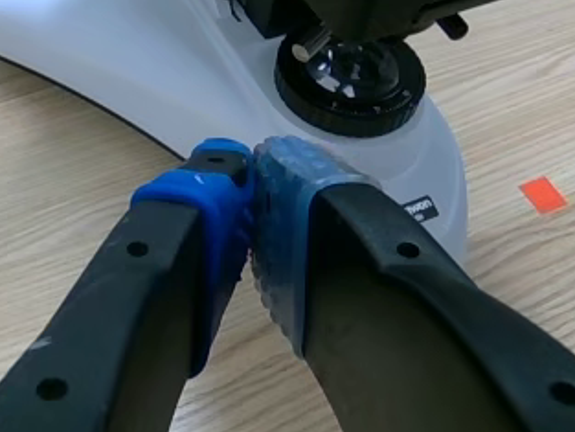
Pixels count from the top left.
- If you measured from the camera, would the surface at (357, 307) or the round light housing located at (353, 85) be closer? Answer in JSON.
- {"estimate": "surface at (357, 307)"}
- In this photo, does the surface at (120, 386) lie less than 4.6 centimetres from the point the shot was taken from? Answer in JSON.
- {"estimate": false}
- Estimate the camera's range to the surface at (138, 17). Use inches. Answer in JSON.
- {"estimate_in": 13.8}
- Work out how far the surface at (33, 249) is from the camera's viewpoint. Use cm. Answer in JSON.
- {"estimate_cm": 33.4}
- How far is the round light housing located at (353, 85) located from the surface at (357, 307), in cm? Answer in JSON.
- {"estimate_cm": 21.8}
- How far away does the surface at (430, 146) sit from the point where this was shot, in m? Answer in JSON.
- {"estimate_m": 0.324}
